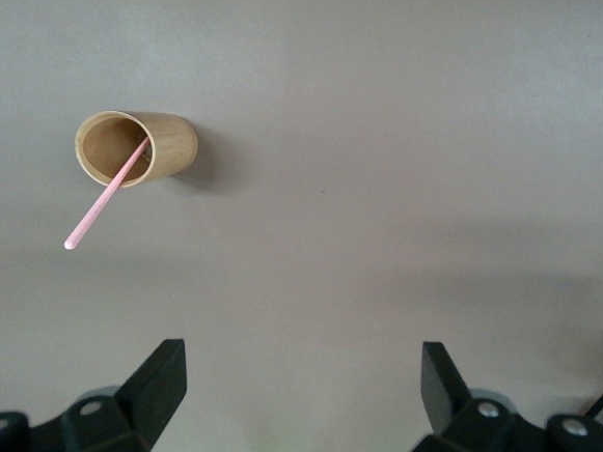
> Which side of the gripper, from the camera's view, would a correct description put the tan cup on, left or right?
left
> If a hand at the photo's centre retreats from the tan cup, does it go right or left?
right
